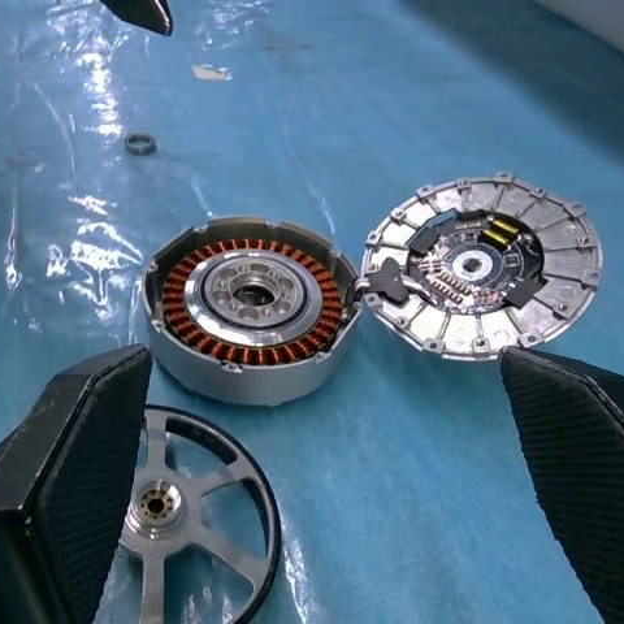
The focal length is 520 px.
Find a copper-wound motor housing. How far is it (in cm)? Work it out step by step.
Pixel: (252, 321)
Edge pixels: (146, 311), (359, 311)
Apparent size = 359 − 146 = 213 px
Physical size ≈ 8.8 cm
Depth = focal length × physical size ÷ apparent size = 520 × 8.8 ÷ 213 = 21.5 cm
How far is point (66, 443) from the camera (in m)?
0.067
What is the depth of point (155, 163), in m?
0.337
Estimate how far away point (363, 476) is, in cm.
20.2
